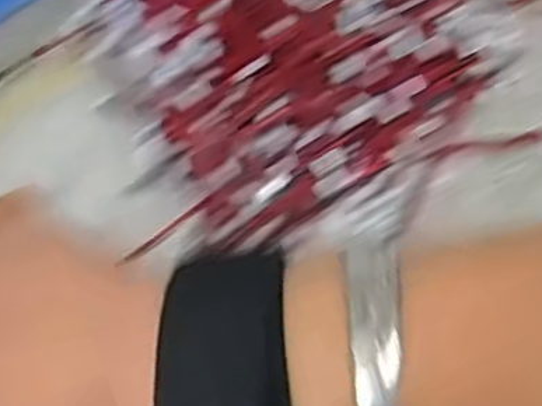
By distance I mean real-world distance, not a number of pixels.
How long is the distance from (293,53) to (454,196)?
0.081 metres

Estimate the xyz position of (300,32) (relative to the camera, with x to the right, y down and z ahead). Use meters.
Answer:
(0.011, -0.064, 0.348)

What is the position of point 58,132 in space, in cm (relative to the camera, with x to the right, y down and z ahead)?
(-8.3, -2.7, 35.1)

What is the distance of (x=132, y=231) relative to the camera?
0.330 metres

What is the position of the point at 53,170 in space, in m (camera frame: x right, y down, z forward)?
(-0.084, -0.013, 0.346)

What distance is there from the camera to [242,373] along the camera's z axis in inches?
6.60

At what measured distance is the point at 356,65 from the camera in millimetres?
342

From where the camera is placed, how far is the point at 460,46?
359mm

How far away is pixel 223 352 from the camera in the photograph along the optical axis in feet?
0.557

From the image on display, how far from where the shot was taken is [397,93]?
0.339m

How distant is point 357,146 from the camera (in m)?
0.336

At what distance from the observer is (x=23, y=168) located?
13.59 inches

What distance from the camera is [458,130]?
343 mm

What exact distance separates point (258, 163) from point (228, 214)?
22 mm
